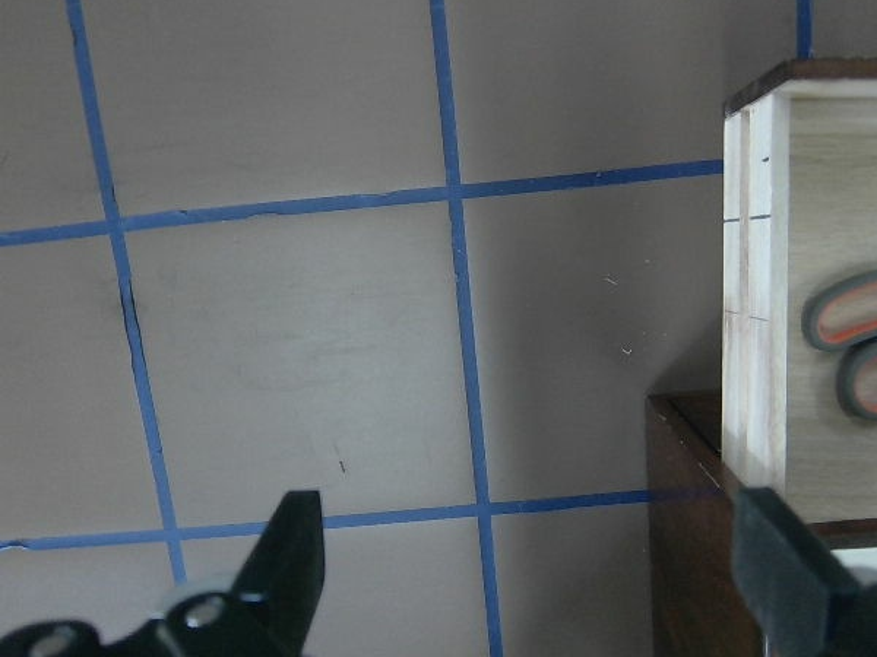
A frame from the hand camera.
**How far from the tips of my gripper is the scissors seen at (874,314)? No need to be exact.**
The fingertips are 28cm from the scissors seen at (874,314).

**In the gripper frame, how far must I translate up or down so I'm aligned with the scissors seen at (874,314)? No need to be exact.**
In the gripper's own frame, the vertical correction needed to align with the scissors seen at (874,314) is 3cm up.

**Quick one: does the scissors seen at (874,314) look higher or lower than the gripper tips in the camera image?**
The scissors seen at (874,314) is higher in the camera image.

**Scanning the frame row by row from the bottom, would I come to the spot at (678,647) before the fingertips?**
Yes.

